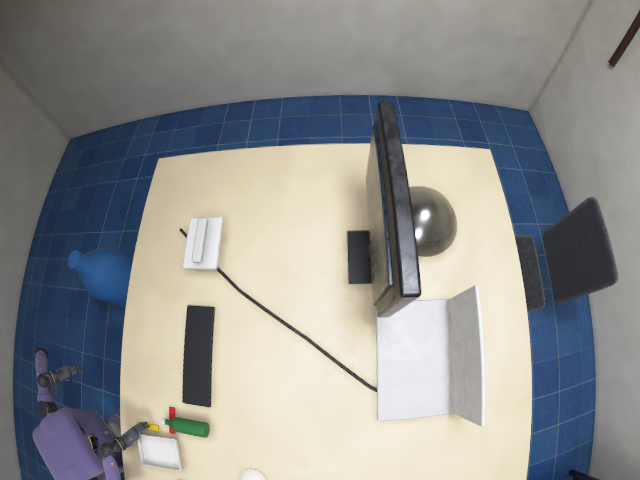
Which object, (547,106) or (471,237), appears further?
(547,106)

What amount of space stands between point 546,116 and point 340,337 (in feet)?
10.604

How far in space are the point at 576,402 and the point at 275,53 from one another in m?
4.137

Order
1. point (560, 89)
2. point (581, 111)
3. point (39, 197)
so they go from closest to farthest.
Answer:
point (581, 111)
point (560, 89)
point (39, 197)

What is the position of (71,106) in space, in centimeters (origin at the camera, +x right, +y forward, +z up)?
(-308.2, 253.7, 165.6)

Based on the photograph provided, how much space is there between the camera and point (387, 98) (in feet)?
9.269

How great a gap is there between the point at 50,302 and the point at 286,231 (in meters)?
2.918

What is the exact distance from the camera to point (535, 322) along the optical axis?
1.934 metres

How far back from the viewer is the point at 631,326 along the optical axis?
1.364 metres

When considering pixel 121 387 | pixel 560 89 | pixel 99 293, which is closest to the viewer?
pixel 121 387

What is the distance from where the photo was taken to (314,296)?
1239 millimetres

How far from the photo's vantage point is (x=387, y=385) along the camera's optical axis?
1.071 meters

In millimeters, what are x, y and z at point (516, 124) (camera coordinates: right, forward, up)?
(2195, 2667, 1290)

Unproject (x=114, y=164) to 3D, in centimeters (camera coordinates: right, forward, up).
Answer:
(-233.1, 276.3, 85.7)

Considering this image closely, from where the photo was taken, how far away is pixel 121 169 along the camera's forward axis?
2.723 m

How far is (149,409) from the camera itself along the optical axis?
3.518 ft

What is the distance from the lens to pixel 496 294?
1.187 m

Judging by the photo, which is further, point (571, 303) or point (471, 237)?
point (571, 303)

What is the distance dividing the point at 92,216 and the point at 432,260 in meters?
3.202

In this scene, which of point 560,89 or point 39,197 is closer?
point 560,89

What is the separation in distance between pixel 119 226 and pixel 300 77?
2301mm

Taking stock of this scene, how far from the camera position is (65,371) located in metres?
1.001

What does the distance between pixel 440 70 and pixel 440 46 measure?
29.8 cm
